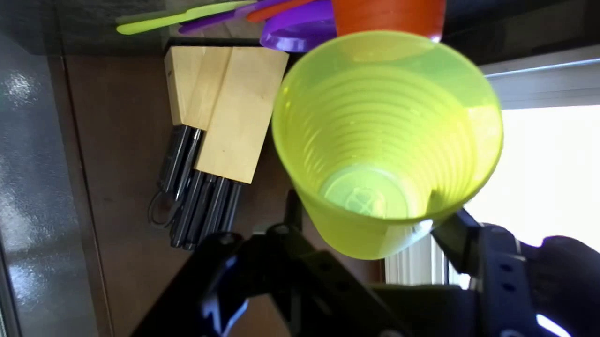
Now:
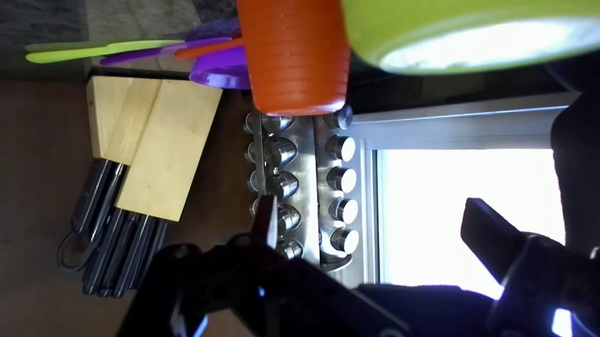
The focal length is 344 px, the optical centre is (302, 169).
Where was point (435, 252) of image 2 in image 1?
[512, 220]
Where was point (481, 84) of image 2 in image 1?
[579, 28]
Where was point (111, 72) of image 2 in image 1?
[186, 42]
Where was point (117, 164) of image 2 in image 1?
[195, 129]
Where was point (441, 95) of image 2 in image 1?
[528, 45]
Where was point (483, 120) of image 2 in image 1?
[579, 71]
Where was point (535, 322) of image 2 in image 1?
on the gripper
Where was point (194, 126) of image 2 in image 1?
[262, 92]
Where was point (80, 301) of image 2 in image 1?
[169, 253]
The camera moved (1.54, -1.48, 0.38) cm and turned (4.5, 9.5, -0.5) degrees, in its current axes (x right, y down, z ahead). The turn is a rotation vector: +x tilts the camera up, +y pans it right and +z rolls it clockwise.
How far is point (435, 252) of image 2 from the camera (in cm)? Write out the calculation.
Match in image 1: (512, 220)
Lens distortion: small
With the camera's turn undone = (512, 220) rotated by (-4.5, -9.5, 0.5) degrees = (442, 244)
Parallax in y = 244 - 252 = -8 px, too small to triangulate
Estimated depth ~ 70.3 cm
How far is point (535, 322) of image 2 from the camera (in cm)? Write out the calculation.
Match in image 1: it moves with the camera, so can't triangulate
Estimated depth ~ 7.3 cm
